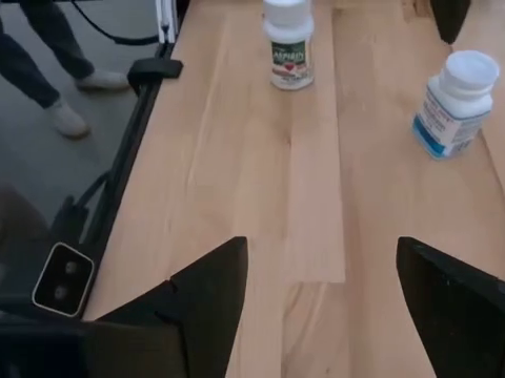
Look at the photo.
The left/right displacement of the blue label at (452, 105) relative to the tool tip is 11 centimetres to the right.
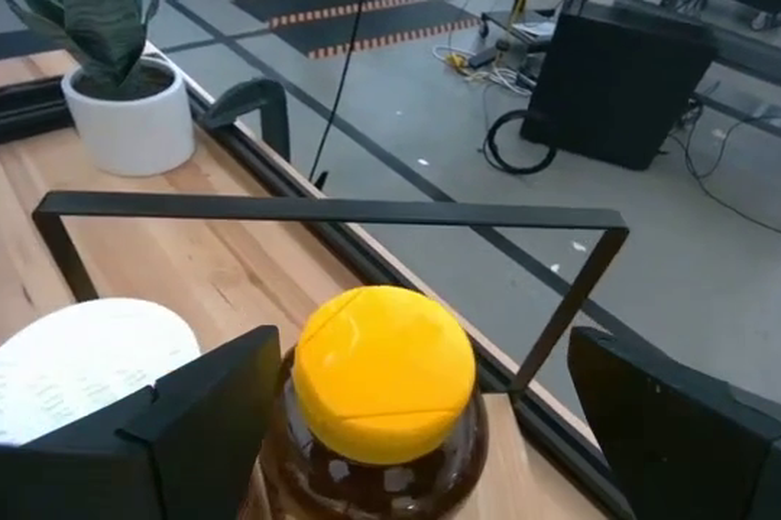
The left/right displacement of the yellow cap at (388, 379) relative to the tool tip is 1 centimetre to the left.
